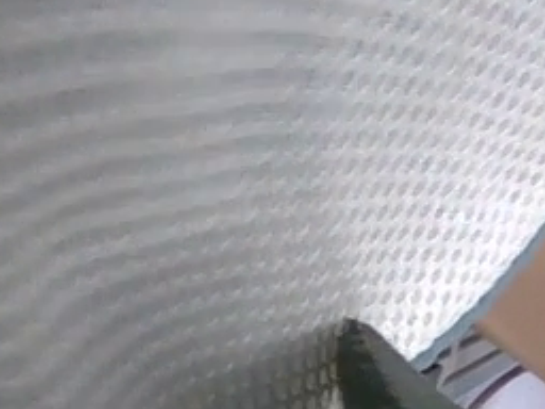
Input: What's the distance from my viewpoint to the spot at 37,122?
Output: 7.5 cm
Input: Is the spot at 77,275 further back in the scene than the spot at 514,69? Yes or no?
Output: No
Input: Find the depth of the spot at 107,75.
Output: 7.8 cm
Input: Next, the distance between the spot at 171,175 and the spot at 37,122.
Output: 1.8 cm
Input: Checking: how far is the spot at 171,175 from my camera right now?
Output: 9.0 cm
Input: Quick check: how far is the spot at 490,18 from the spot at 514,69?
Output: 1.4 cm
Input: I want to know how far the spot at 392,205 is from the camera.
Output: 12.5 cm
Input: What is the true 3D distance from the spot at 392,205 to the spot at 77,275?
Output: 5.3 cm
